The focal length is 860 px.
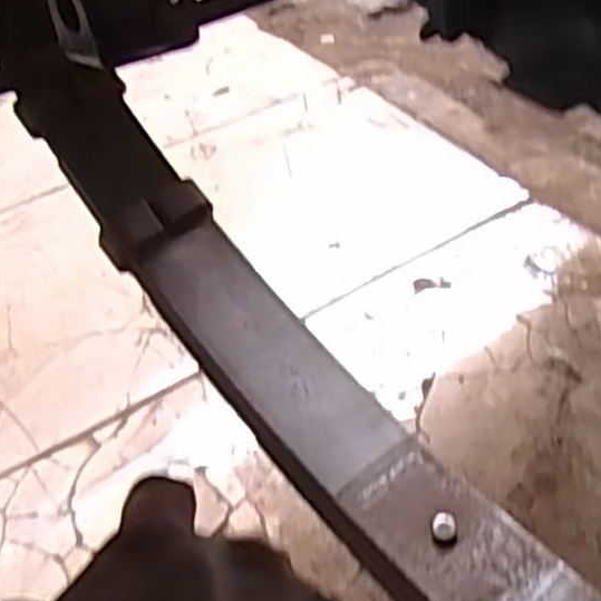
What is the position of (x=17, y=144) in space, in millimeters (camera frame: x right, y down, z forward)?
(-387, -215, 1170)

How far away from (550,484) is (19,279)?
0.613m

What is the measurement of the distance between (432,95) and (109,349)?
59.3cm

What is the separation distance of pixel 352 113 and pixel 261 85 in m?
0.171

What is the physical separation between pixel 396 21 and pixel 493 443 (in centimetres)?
78.7

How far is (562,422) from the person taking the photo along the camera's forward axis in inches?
31.72

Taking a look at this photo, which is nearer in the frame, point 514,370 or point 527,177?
point 514,370

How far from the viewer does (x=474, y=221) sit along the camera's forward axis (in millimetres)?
1078

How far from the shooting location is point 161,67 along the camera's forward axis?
51.39 inches

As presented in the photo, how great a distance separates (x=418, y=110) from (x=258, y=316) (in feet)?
2.436

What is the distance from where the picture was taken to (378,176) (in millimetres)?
1166

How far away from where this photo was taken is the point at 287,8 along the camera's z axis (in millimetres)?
1385

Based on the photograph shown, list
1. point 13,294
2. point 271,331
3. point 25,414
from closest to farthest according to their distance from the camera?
point 271,331, point 25,414, point 13,294

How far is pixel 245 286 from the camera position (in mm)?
561

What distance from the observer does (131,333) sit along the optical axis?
935 mm

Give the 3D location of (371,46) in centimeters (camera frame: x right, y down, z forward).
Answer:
(11.2, -40.1, 132.1)

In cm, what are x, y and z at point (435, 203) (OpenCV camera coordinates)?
(17.6, -12.8, 111.6)

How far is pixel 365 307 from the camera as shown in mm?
929

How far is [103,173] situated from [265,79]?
790 millimetres

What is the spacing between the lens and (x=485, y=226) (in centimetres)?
104.3

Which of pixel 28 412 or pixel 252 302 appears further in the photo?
pixel 28 412

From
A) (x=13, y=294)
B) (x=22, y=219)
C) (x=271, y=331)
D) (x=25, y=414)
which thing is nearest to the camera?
(x=271, y=331)

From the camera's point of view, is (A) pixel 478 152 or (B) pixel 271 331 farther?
(A) pixel 478 152
